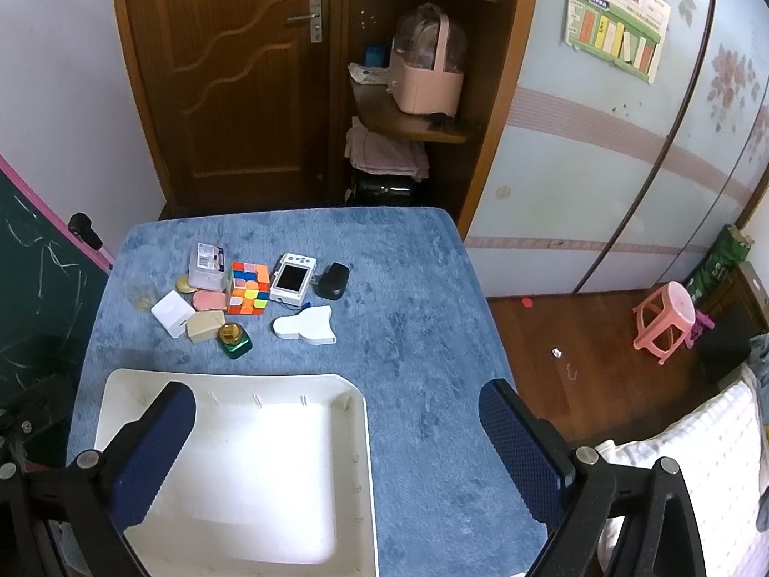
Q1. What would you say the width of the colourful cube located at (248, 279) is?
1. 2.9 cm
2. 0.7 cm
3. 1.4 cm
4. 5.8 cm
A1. 4

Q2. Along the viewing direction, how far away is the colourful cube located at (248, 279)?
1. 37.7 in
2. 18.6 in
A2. 2

